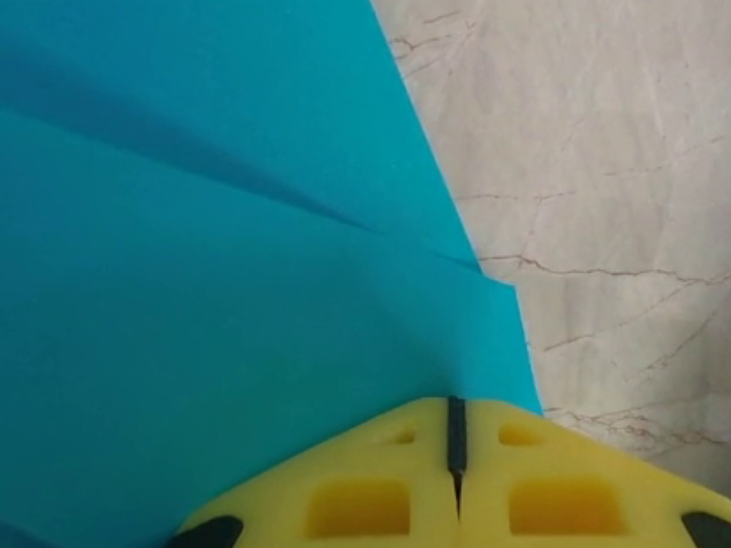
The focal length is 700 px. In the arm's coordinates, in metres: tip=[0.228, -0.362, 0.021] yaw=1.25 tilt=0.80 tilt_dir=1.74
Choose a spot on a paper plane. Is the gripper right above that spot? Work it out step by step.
Paper plane: at (125, 281)
Where the gripper would land: (449, 434)
Error right in the picture ≈ -0.040 m
Error up in the picture ≈ 0.029 m
Picture right, in the arm's axes = (cos(yaw), sin(yaw)) = (cos(1.25), sin(1.25)) = (0.315, 0.949)
Picture up, in the arm's axes = (-sin(yaw), cos(yaw)) = (-0.949, 0.315)
Move = error right × picture right + error up × picture up = -0.040 × (0.315, 0.949) + 0.029 × (-0.949, 0.315) = (-0.040, -0.029) m
Target = tip + move = (0.228, -0.362) + (-0.040, -0.029) = (0.188, -0.391) m
Length of the move = √((-0.040)² + (-0.029)²) = 0.049 m
Lined up (within 0.02 m)? 0.049 ≥ 0.02, so no
